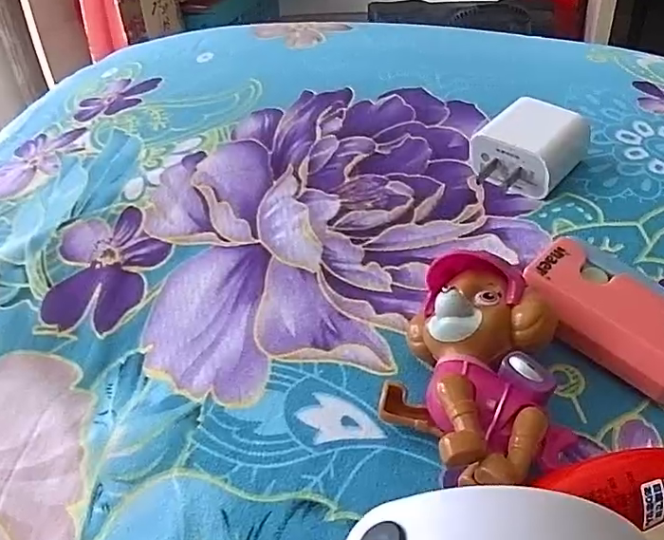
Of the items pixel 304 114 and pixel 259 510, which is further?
pixel 304 114

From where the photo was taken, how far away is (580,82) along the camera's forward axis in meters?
0.316

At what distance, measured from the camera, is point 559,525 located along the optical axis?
0.252 feet

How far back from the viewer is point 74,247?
26.8 cm

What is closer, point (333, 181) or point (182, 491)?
point (182, 491)

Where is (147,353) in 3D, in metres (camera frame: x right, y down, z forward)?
(-0.073, 0.028, 0.218)

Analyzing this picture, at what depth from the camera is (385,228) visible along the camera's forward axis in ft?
0.809

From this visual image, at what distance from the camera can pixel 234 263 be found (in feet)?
0.793

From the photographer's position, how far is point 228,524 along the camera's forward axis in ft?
0.528

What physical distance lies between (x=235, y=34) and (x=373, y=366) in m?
0.344

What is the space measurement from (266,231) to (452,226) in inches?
3.16

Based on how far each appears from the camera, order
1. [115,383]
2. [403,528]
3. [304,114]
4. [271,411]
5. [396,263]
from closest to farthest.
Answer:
[403,528], [271,411], [115,383], [396,263], [304,114]

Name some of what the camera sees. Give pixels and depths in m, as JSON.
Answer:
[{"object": "floral cloth", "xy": [27, 409], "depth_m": 0.210}]

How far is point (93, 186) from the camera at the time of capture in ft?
1.019

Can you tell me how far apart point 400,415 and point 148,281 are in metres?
0.134

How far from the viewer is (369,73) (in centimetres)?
35.2

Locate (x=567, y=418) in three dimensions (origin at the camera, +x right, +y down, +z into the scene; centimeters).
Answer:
(7.4, 4.6, 16.8)

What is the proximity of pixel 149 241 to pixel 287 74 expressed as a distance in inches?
6.32
